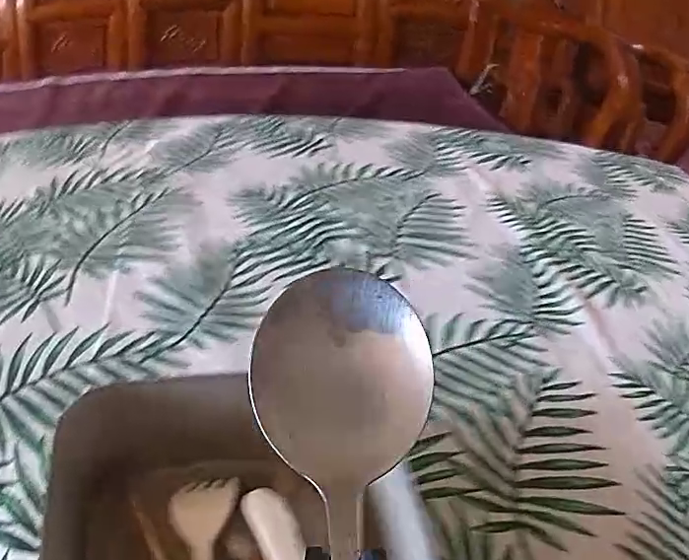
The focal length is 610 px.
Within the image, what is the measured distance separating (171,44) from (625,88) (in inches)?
32.17

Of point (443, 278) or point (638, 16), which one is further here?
point (638, 16)

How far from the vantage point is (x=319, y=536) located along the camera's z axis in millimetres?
222

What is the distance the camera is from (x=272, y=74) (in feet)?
3.519

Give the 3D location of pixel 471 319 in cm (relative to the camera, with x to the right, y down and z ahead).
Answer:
(7.7, 2.3, 36.1)

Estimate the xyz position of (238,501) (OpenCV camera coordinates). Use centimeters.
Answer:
(-4.0, 8.1, 21.1)

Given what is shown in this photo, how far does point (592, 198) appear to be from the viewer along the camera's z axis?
553 mm

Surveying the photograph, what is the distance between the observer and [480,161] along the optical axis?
575 mm

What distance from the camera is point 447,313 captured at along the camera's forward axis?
0.363 meters

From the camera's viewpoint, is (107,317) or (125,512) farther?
(107,317)

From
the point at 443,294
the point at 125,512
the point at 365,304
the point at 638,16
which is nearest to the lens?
the point at 365,304

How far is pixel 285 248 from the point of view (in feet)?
1.301

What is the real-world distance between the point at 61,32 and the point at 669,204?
3.536 feet

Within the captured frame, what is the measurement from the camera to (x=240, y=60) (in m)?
1.140

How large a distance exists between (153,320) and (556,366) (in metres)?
0.231

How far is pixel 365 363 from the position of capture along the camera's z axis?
0.138 meters

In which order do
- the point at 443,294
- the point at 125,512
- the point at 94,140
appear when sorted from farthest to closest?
the point at 94,140, the point at 443,294, the point at 125,512

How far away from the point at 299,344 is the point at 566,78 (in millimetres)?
870

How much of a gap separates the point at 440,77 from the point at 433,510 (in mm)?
1066

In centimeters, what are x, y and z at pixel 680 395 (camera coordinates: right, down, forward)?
(21.1, 6.3, 33.3)

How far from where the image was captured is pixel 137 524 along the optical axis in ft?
0.711

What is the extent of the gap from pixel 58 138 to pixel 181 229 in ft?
0.733

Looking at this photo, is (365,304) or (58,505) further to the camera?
(58,505)
